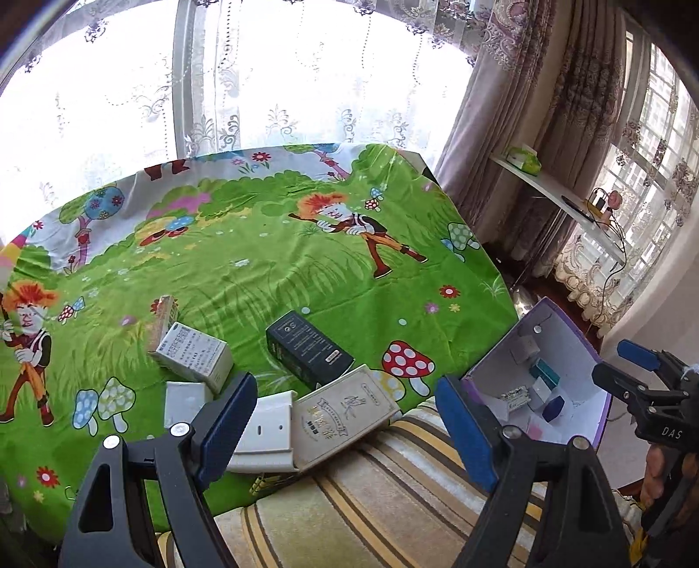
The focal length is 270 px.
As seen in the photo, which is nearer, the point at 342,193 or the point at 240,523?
the point at 240,523

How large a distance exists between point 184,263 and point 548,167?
1.742m

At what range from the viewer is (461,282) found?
0.403 metres

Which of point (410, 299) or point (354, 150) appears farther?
point (354, 150)

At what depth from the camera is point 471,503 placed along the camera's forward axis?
0.128m

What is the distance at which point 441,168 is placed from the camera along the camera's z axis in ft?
3.059

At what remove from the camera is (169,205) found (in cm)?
44.4

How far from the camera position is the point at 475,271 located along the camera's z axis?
1.396 feet

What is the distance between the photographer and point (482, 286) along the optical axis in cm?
39.6

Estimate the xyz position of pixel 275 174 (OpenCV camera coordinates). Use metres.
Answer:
(-0.156, -0.289, 0.545)

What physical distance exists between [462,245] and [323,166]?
0.378 meters

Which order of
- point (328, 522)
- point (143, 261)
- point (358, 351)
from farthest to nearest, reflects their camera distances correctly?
point (143, 261)
point (358, 351)
point (328, 522)

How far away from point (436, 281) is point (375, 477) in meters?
0.308

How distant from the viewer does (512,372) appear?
1.402ft

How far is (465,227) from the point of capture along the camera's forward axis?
443 millimetres

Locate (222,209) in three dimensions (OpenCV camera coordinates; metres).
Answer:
(-0.231, -0.176, 0.452)

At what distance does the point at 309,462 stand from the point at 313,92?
785 millimetres
